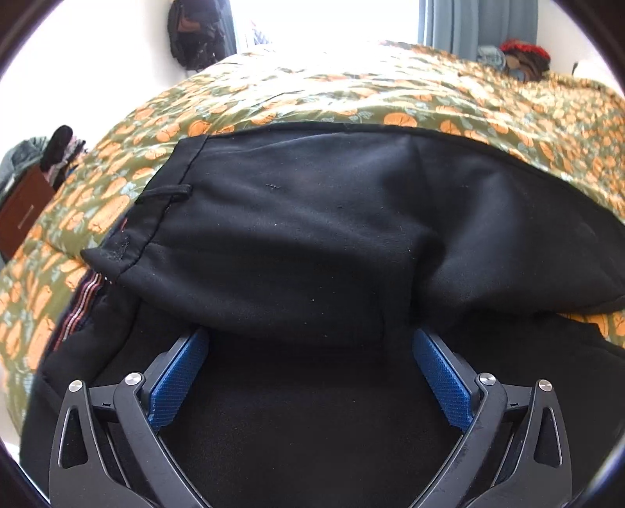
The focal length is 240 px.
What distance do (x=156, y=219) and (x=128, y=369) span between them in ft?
0.302

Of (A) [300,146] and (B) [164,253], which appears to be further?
(A) [300,146]

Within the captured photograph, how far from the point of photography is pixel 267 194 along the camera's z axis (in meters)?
0.132

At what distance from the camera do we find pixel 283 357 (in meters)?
0.103

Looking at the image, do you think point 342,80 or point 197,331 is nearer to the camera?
point 197,331

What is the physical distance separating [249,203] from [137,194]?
14.7 cm

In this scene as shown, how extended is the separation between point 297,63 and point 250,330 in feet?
2.260

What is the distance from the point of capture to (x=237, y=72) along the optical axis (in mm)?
479

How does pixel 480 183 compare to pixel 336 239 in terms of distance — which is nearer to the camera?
pixel 336 239

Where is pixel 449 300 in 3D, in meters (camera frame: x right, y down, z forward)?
(0.062, 0.018, 0.093)

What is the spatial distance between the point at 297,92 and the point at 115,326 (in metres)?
0.345

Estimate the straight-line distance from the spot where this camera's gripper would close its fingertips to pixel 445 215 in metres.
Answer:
0.106

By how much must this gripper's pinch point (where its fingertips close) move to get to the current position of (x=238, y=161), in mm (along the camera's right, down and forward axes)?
(-53, -108, 35)

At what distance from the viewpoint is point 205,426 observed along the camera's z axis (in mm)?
81

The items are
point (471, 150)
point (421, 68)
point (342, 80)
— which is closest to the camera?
point (471, 150)

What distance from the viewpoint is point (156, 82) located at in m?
1.332

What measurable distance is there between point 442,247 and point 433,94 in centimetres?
31.4

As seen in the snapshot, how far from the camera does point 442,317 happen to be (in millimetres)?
98

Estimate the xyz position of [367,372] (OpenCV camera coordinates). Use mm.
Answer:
(26, 50, 96)

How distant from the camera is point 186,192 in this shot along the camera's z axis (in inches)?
5.46

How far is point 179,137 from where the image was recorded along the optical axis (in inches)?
10.21

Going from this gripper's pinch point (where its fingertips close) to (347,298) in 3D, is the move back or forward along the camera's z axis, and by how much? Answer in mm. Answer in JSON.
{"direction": "back", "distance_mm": 34}

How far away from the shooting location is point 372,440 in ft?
0.249

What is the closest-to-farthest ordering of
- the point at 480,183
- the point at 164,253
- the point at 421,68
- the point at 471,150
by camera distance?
the point at 164,253 → the point at 480,183 → the point at 471,150 → the point at 421,68

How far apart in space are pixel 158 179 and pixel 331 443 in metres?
0.206

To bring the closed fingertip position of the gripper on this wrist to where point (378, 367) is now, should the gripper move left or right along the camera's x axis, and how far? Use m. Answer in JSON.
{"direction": "right", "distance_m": 0.031}

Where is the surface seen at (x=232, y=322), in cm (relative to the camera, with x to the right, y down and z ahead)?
(-3.1, 2.6, 9.1)
